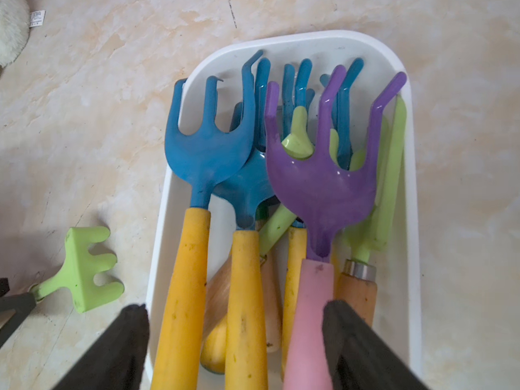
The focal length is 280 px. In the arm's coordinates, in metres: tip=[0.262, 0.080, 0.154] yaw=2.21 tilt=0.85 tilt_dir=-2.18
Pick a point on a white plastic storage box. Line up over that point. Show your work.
White plastic storage box: pixel (305, 37)
Going straight down, the gripper lands at: (287, 297)
Error right in the image ≈ 0.029 m
Error up in the image ≈ 0.167 m
Image right, in the arm's axes = (cos(yaw), sin(yaw)) = (cos(2.21), sin(2.21)) = (-0.597, 0.803)
Image up, in the arm's axes = (-sin(yaw), cos(yaw)) = (-0.803, -0.597)
Move = error right × image right + error up × image up = 0.029 × (-0.597, 0.803) + 0.167 × (-0.803, -0.597) = (-0.151, -0.076) m
Goal = tip + move = (0.262, 0.080) + (-0.151, -0.076) = (0.111, 0.004) m
Distance to move = √((-0.151)² + (-0.076)²) = 0.169 m
Lined up before moving (within 0.02 m)? 0.169 ≥ 0.02, so no
